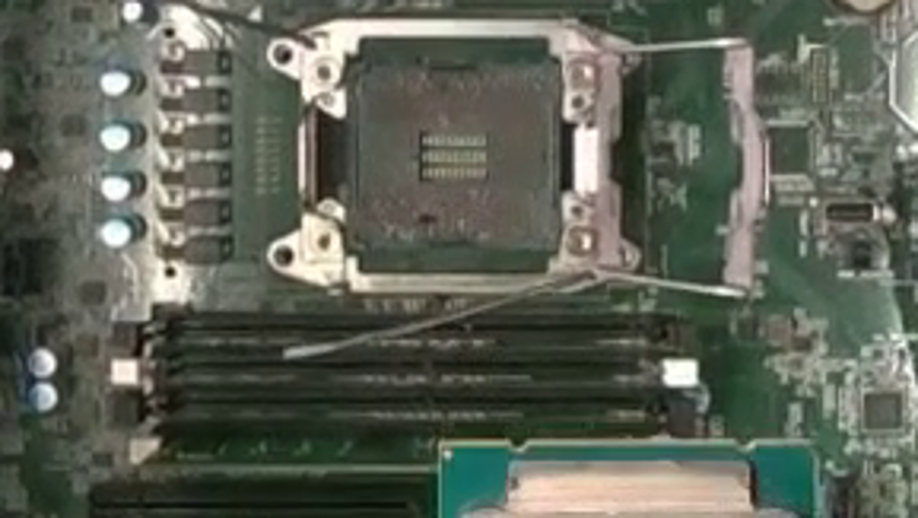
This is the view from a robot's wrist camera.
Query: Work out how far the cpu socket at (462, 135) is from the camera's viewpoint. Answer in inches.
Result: approx. 13.8 inches
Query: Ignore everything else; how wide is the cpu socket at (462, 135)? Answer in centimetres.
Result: approx. 8.6 centimetres
